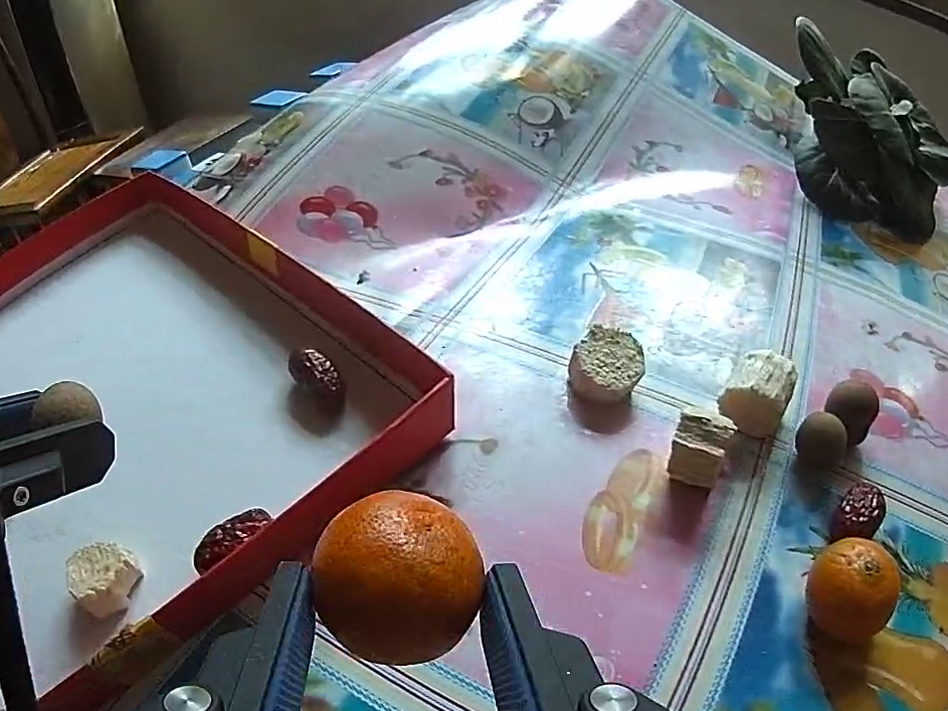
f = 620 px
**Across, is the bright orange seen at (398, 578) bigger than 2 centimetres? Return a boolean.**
true

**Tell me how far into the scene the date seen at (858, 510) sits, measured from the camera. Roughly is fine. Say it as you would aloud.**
seventeen centimetres

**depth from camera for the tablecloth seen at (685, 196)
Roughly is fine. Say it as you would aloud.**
thirty-three centimetres

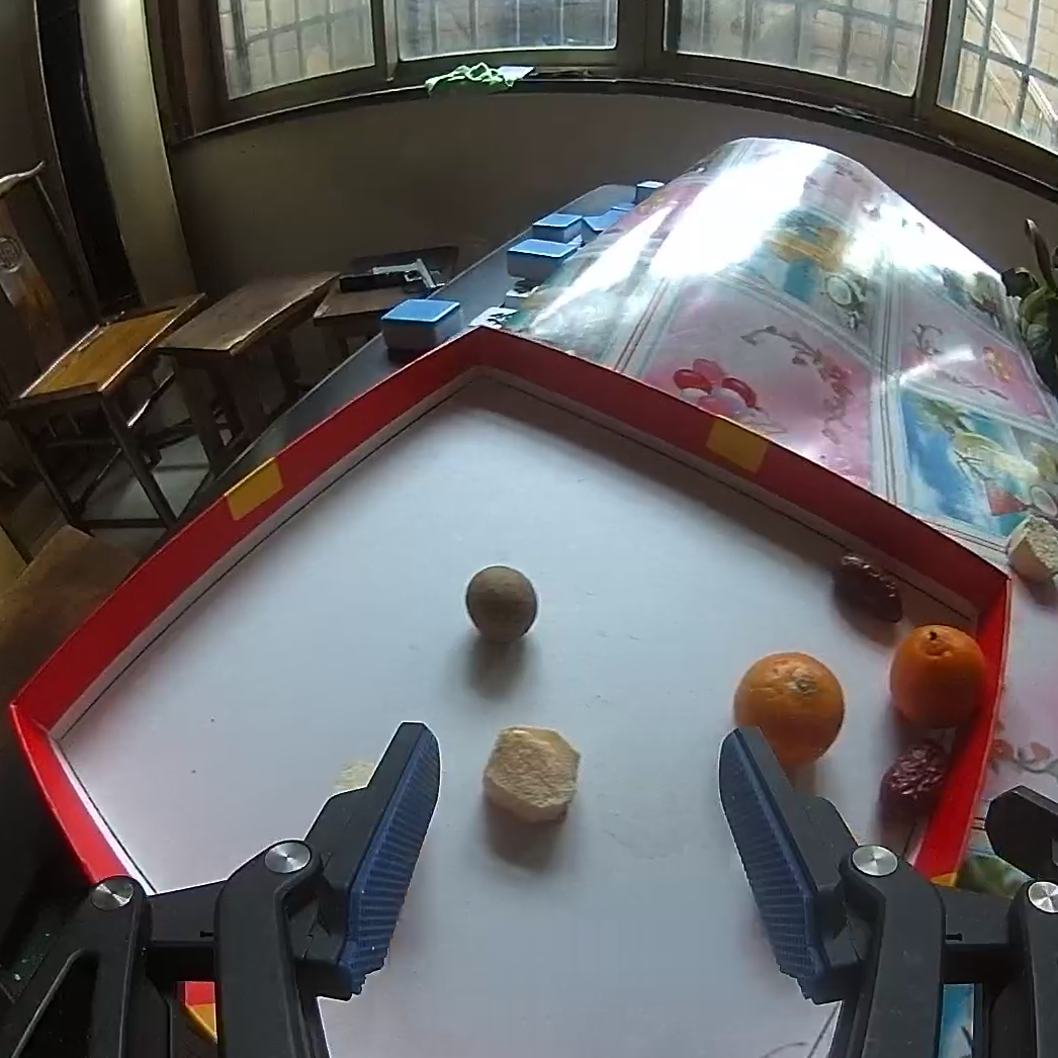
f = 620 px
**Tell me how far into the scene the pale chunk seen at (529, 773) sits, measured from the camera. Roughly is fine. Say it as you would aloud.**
sixteen centimetres

